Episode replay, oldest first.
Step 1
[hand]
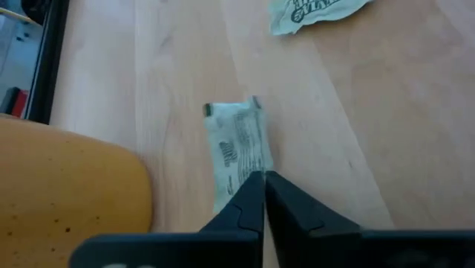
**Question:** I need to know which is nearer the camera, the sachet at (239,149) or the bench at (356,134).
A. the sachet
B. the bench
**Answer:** B

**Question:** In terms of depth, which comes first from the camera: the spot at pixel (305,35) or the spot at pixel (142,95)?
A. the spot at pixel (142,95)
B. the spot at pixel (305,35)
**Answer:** B

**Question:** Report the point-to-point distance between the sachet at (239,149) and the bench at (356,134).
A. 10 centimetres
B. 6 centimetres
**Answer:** B

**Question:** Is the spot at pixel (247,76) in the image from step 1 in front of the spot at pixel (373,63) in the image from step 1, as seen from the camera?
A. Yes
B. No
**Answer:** B

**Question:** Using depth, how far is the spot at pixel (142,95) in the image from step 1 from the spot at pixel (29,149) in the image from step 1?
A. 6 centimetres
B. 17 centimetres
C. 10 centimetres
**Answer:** C

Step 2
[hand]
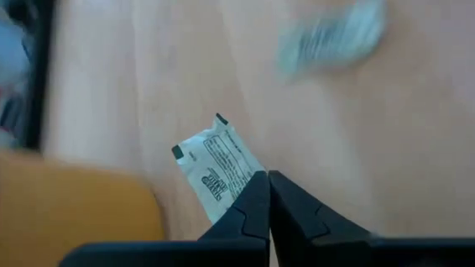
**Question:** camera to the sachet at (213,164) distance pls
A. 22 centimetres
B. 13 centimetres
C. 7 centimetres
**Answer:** B

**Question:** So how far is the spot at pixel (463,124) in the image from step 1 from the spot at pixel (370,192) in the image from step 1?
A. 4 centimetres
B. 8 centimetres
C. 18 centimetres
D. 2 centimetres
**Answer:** A

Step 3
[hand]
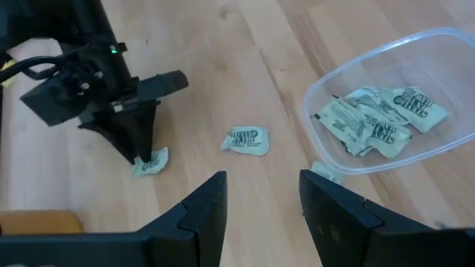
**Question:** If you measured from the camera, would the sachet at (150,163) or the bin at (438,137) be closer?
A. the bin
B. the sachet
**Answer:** A

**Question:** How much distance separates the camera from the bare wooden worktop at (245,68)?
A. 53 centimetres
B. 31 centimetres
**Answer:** B

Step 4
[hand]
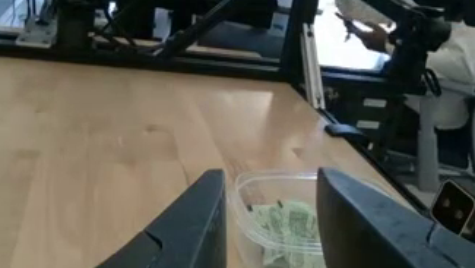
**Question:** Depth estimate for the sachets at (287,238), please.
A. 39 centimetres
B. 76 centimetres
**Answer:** A

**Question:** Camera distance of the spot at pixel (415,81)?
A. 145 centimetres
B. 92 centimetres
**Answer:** B

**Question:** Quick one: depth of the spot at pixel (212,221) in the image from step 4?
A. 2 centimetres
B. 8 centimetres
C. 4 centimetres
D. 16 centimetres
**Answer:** B

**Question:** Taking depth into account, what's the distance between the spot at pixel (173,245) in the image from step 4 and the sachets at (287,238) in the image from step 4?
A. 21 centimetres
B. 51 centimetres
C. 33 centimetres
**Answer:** C

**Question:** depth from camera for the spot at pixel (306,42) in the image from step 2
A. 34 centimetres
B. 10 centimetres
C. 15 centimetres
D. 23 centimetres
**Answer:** C

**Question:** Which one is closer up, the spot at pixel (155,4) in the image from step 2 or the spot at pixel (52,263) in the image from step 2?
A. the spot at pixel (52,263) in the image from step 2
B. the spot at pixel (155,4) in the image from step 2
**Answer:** A

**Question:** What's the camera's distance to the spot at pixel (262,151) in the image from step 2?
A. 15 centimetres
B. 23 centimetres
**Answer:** A

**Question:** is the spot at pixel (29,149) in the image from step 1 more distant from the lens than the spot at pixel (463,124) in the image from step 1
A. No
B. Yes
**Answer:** B

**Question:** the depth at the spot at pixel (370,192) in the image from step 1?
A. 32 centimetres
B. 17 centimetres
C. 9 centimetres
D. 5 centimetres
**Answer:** C

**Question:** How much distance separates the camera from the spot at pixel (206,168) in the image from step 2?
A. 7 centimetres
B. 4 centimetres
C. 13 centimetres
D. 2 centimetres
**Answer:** C

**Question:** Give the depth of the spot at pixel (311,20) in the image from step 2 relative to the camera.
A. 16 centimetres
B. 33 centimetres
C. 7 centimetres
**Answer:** A

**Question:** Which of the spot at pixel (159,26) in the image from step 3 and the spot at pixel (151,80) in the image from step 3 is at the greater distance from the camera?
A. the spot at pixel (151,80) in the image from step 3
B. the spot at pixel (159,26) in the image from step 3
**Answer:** B

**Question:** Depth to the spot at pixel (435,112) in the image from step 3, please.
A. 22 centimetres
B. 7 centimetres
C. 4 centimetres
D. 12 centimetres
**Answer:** A

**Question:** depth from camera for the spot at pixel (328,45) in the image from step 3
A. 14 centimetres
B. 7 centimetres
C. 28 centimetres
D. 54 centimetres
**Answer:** C

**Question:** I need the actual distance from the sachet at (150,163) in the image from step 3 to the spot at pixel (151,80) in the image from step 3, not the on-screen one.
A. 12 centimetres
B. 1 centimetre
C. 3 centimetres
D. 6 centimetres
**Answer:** A

